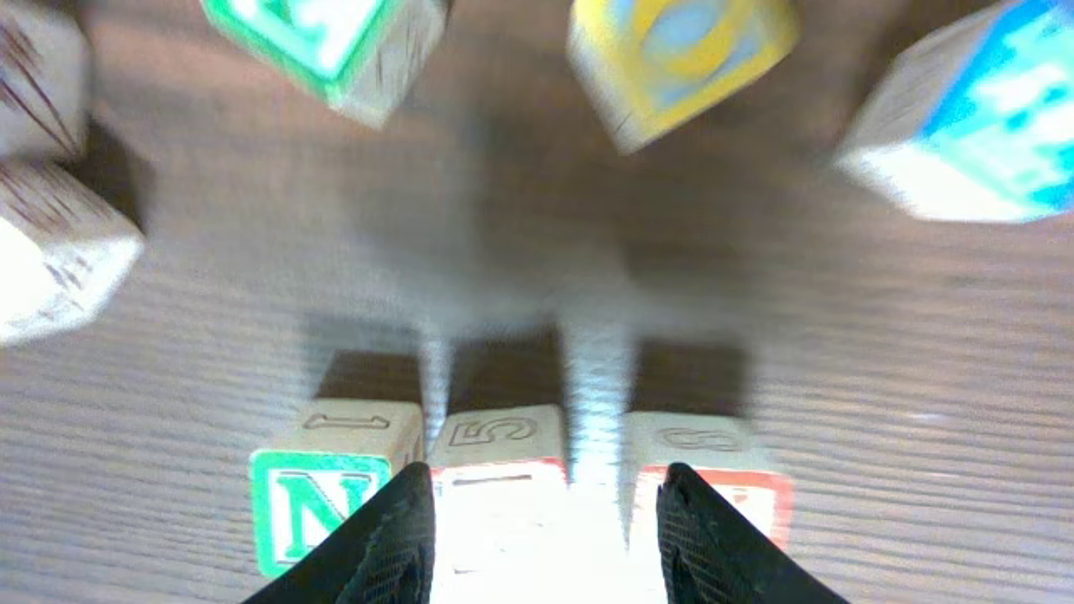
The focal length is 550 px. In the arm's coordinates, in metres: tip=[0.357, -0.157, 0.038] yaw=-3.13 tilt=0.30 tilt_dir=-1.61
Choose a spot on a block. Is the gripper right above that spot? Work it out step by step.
Block: at (665, 56)
Where the gripper would land: (535, 442)
Error right in the image ~ 0.023 m
Error up in the image ~ 0.078 m
Image right, in the arm's axes = (cos(yaw), sin(yaw)) = (cos(-3.13), sin(-3.13)) = (-1.000, -0.012)
Image up, in the arm's axes = (-sin(yaw), cos(yaw)) = (0.012, -1.000)
Move = error right * image right + error up * image up = 0.023 * (-1.000, -0.012) + 0.078 * (0.012, -1.000) = (-0.022, -0.078) m
New position = tip + move = (0.357, -0.157) + (-0.022, -0.078) = (0.335, -0.235) m
Length of the move = sqrt((-0.022)**2 + (-0.078)**2) = 0.081 m
Lined up (within 0.02 m)? 0.081 >= 0.02, so no
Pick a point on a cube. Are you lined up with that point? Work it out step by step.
Cube: at (353, 442)
Where the gripper would land: (535, 442)
Error right in the image ~ -0.039 m
Error up in the image ~ 0.000 m
Image right, in the arm's axes = (cos(yaw), sin(yaw)) = (cos(-3.13), sin(-3.13)) = (-1.000, -0.012)
Image up, in the arm's axes = (-sin(yaw), cos(yaw)) = (0.012, -1.000)
Move = error right * image right + error up * image up = -0.039 * (-1.000, -0.012) + 0.000 * (0.012, -1.000) = (0.039, 0.000) m
New position = tip + move = (0.357, -0.157) + (0.039, 0.000) = (0.396, -0.157) m
Length of the move = sqrt(0.039**2 + 0.000**2) = 0.039 m
Lined up (within 0.02 m)? 0.039 >= 0.02, so no
